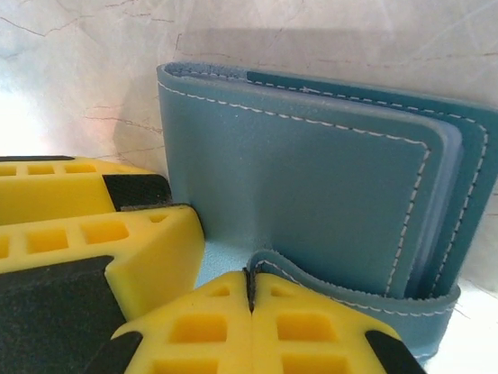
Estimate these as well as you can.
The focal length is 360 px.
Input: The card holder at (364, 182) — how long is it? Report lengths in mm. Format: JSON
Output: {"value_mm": 80}
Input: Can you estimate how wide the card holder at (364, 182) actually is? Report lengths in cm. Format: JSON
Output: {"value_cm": 4.8}
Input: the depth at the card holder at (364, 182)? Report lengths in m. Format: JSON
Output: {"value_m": 0.072}
